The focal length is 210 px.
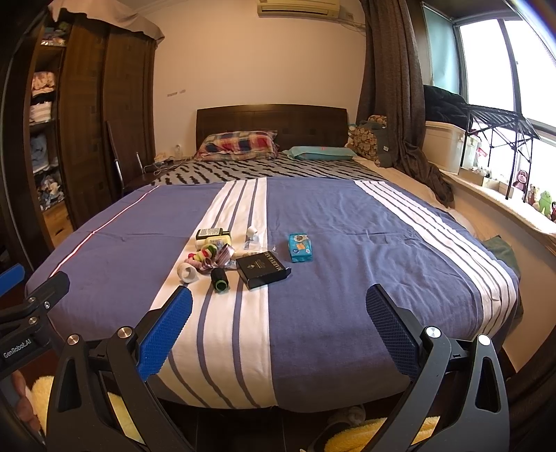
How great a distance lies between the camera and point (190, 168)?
1.415m

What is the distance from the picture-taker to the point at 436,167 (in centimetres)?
98.7

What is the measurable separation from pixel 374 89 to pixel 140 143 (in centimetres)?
236.0

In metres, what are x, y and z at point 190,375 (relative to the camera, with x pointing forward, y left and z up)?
(0.252, 0.133, -0.224)

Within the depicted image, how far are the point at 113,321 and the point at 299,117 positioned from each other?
2.026 m

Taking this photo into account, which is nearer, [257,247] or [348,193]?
[257,247]

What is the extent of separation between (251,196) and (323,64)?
178.5 cm

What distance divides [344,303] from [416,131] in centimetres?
147.6

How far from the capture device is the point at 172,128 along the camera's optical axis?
186.8 centimetres

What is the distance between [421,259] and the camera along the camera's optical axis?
414 millimetres

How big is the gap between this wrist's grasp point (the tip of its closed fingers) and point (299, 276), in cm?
25.0

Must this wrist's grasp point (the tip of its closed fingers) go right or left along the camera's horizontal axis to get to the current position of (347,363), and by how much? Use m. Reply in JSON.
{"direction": "right", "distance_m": 0.097}

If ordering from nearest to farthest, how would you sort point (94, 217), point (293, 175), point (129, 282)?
point (129, 282) → point (94, 217) → point (293, 175)

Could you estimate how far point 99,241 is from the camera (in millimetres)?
479

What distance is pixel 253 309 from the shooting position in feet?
1.002

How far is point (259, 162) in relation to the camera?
4.933 feet

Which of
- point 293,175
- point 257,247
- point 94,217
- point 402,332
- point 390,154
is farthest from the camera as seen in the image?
point 390,154

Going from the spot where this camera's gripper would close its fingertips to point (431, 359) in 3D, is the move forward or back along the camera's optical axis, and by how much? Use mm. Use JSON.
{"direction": "back", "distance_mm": 82}

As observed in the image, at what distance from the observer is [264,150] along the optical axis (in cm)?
158.4

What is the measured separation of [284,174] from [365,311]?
0.937 metres

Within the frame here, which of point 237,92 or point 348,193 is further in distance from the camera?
point 237,92

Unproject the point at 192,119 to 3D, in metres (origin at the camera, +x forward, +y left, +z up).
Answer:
(1.838, 0.862, 1.108)

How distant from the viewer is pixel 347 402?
0.903 ft

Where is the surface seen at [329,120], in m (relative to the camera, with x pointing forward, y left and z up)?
(1.824, -0.494, 1.041)

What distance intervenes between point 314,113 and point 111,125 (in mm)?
1821

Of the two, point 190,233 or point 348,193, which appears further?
point 348,193

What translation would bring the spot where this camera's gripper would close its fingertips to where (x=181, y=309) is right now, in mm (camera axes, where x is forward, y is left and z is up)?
(-33, 51, -5)
